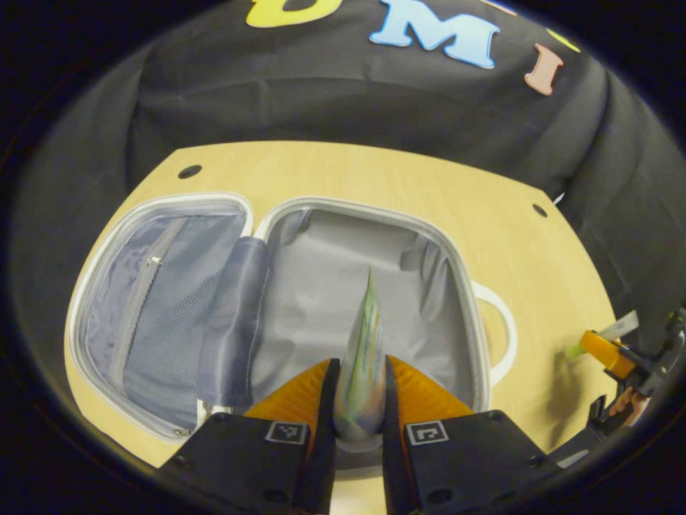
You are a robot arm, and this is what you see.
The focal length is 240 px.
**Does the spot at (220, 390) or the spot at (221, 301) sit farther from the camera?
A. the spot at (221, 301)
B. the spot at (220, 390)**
A

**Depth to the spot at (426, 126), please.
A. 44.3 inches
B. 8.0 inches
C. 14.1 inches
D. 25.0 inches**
D

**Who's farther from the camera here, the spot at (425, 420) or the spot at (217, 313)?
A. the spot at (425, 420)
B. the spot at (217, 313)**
B

